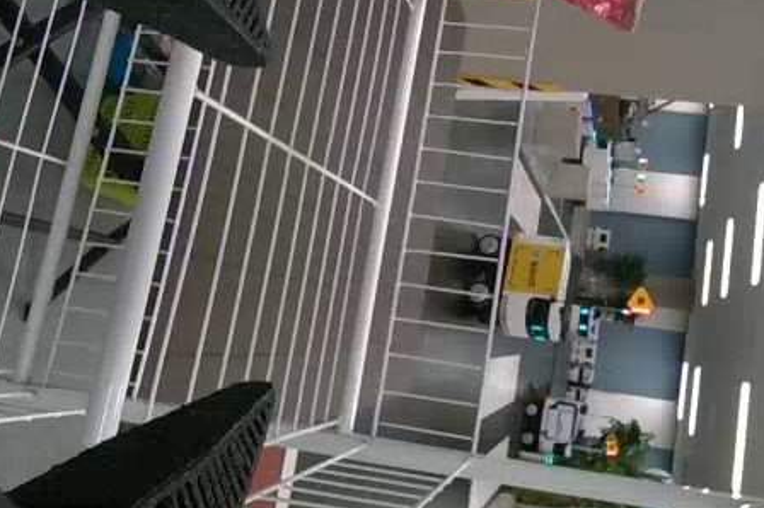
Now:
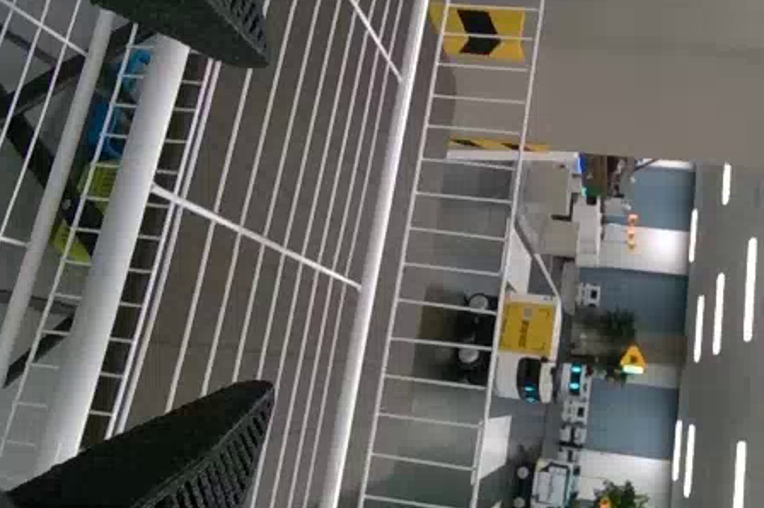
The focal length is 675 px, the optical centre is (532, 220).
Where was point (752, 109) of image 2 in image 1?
[763, 49]
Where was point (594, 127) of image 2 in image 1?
[604, 66]
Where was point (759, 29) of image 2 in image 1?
out of view
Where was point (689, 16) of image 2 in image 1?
out of view
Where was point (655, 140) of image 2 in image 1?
[665, 80]
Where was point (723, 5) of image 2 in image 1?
out of view
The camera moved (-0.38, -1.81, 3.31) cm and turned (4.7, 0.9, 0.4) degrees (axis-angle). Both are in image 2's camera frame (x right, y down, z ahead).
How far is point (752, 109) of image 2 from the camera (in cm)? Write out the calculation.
In image 1: (763, 49)
Lens distortion: small
Without the rotation = (763, 49) rotated by (-4.7, -0.9, -0.4) degrees = (746, 106)
Disparity in x = 746 - 752 = -6 px, too small to triangulate
Estimated depth ~ 188.1 cm
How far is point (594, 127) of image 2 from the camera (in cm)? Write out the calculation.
In image 1: (604, 66)
Lens distortion: small
Without the rotation = (604, 66) rotated by (-4.7, -0.9, -0.4) degrees = (591, 123)
Disparity in y = 123 - 127 = -4 px, too small to triangulate
Estimated depth ~ 214.4 cm
